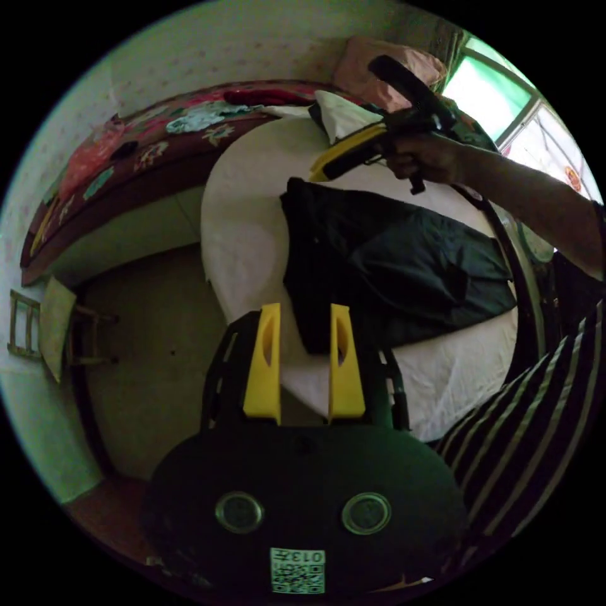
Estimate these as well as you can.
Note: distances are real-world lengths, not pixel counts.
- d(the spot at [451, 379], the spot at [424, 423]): 0.100 metres
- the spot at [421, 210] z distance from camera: 0.321 metres
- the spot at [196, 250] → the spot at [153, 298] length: 0.455 metres
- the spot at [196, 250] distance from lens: 1.065 metres
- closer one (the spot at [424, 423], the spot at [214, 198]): the spot at [424, 423]
